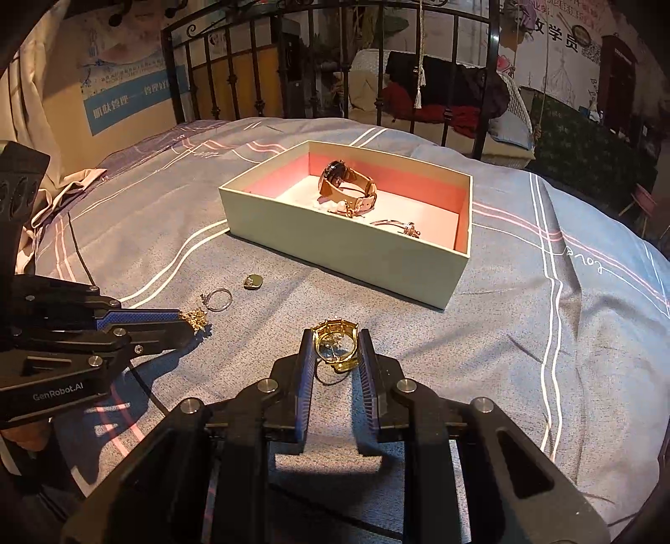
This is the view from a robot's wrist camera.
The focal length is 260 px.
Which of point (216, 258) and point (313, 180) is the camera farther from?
It's point (313, 180).
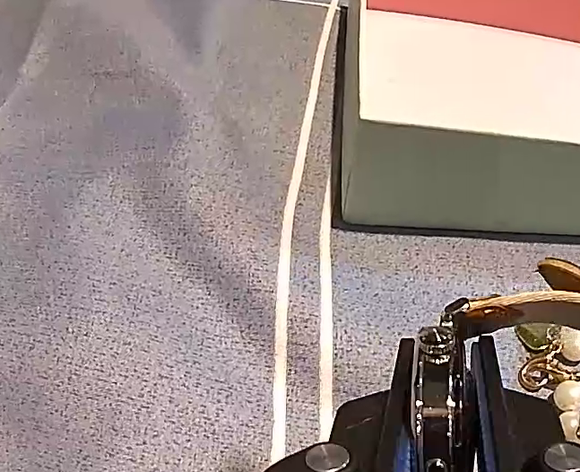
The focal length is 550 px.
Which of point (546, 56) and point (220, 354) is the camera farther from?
It's point (546, 56).
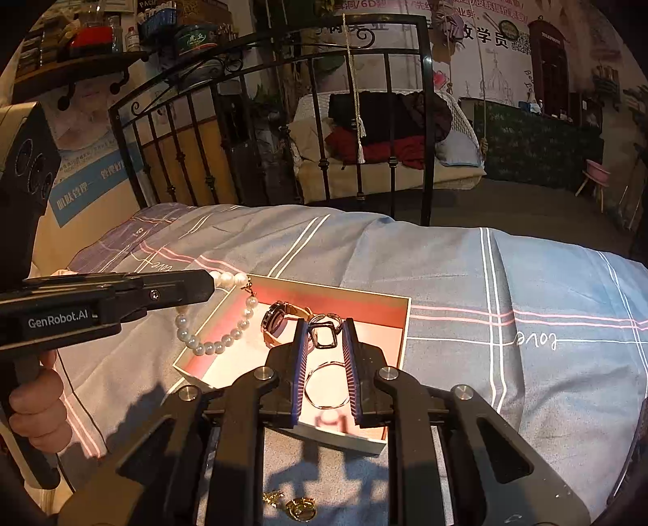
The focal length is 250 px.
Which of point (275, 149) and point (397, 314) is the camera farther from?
It's point (275, 149).
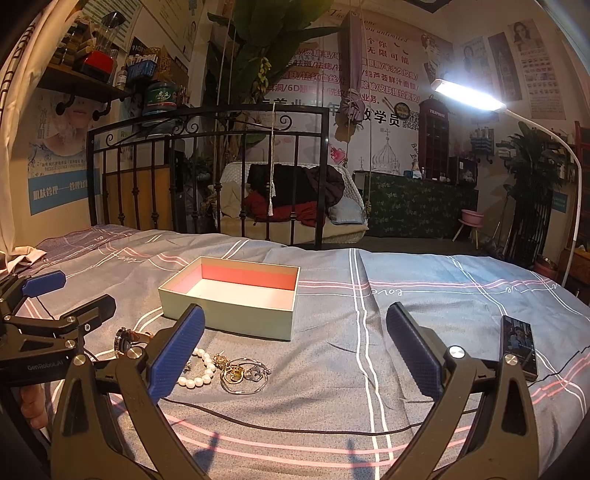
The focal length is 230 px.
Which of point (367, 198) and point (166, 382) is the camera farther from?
It's point (367, 198).
